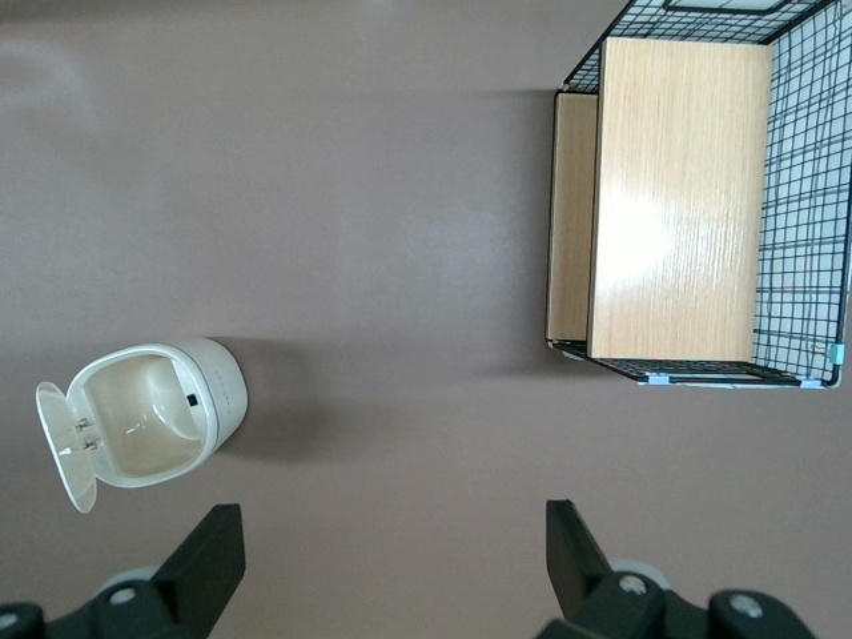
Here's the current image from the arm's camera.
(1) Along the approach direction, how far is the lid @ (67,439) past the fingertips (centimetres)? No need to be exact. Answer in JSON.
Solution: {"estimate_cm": 23}
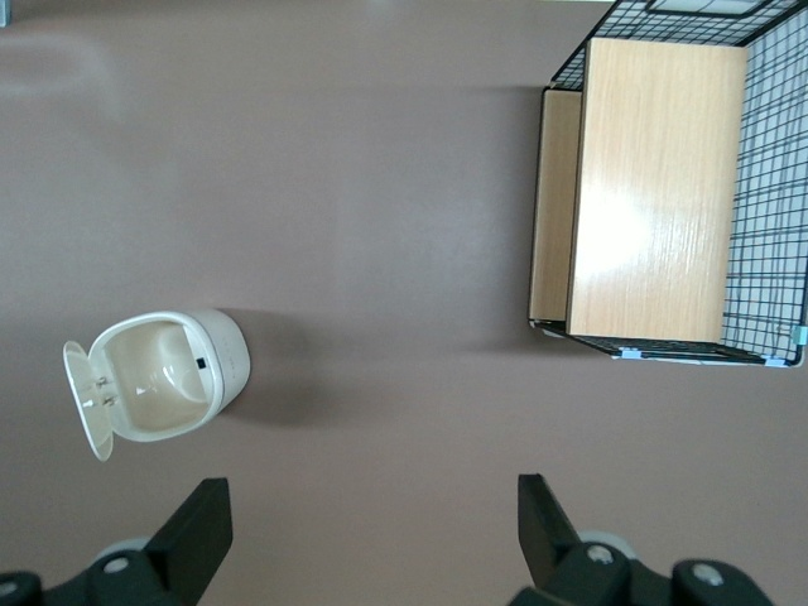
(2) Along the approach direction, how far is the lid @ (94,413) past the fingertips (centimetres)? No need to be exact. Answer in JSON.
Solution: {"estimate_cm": 25}
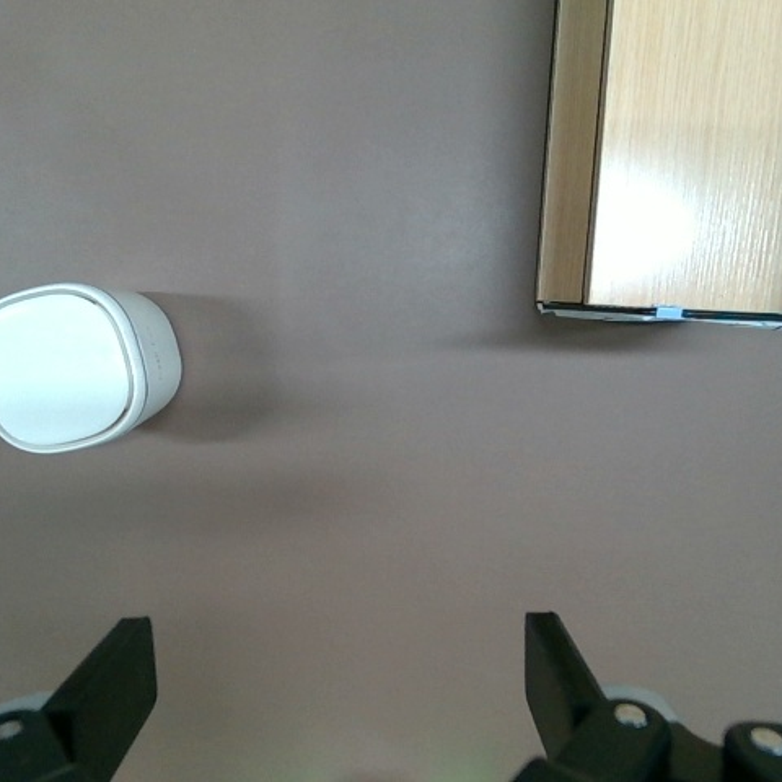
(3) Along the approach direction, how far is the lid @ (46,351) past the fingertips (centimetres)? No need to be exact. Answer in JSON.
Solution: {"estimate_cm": 34}
